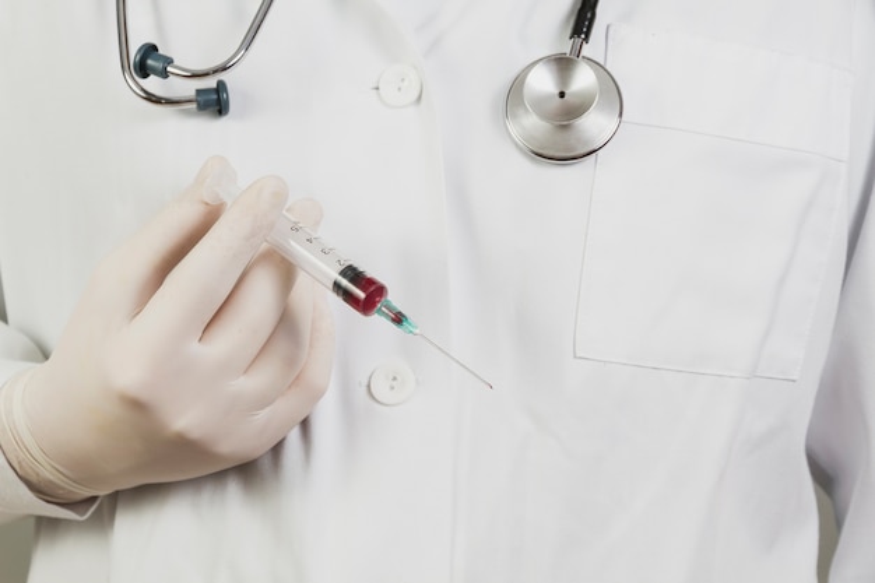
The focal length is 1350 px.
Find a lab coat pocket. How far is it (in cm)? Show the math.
Location: (712, 207)
Endpoints: (681, 369), (742, 48)
Apparent size = √((742 − 681)² + (369 − 48)²) = 327 px
Physical size ≈ 12.8 cm
Distance = focal length × physical size ÷ apparent size = 1350 × 12.8 ÷ 327 = 52.8 cm
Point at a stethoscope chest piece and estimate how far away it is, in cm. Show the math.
Location: (563, 108)
Endpoints: (505, 119), (621, 97)
Apparent size = √((621 − 505)² + (119 − 97)²) = 118 px
Physical size ≈ 4.4 cm
Distance = focal length × physical size ÷ apparent size = 1350 × 4.4 ÷ 118 = 50.3 cm
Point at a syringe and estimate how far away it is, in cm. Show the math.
Location: (347, 278)
Endpoints: (274, 228), (489, 387)
Apparent size = √((489 − 274)² + (387 − 228)²) = 267 px
Physical size ≈ 9.6 cm
Distance = focal length × physical size ÷ apparent size = 1350 × 9.6 ÷ 267 = 48.5 cm
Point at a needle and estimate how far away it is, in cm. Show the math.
Location: (414, 330)
Endpoints: (380, 305), (491, 386)
Apparent size = √((491 − 380)² + (386 − 305)²) = 137 px
Physical size ≈ 5.0 cm
Distance = focal length × physical size ÷ apparent size = 1350 × 5.0 ÷ 137 = 49.3 cm
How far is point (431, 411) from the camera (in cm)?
50.4
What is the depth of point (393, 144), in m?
0.514
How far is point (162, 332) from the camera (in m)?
0.465
